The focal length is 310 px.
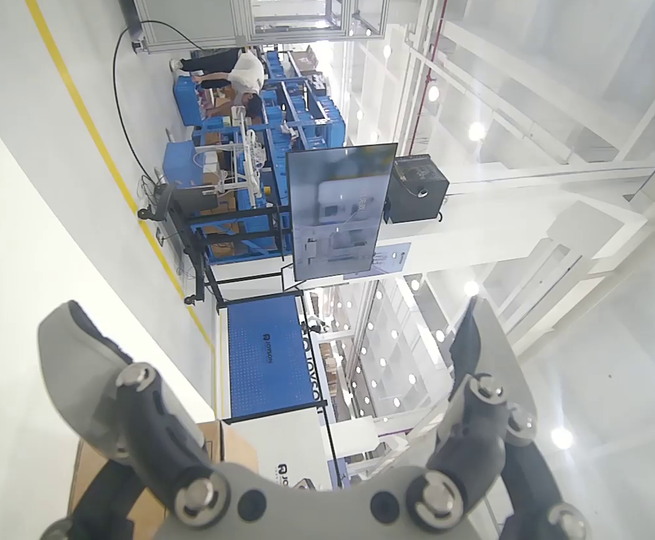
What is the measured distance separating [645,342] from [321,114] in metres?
5.356

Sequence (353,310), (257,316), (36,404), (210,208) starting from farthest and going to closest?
(353,310)
(257,316)
(210,208)
(36,404)

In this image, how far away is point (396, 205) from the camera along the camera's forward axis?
3551 millimetres

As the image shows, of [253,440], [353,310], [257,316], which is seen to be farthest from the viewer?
[353,310]

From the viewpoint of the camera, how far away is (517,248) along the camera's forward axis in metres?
4.249

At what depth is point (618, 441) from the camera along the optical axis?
4054 mm

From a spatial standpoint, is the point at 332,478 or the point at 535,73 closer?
the point at 332,478

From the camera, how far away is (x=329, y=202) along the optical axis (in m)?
2.485

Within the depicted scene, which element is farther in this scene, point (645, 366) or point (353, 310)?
point (353, 310)

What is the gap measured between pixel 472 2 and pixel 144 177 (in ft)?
17.526

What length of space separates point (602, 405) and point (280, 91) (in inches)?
266.22

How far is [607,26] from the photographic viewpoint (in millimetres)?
3607

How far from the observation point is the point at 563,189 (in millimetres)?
4061

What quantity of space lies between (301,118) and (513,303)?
4.535m

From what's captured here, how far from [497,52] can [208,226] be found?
15.586 ft

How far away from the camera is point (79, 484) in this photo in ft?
0.966

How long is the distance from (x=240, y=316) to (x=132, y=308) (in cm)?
214.7

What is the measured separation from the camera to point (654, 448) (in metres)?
3.639

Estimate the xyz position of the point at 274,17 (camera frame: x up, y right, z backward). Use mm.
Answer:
(2323, -488, -2867)

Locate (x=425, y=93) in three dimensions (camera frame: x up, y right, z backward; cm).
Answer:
(297.4, 165.4, -535.1)

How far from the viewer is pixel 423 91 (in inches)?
208.02

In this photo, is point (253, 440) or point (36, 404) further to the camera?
point (253, 440)

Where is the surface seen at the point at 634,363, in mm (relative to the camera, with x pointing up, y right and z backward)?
(-1282, 4253, -4060)
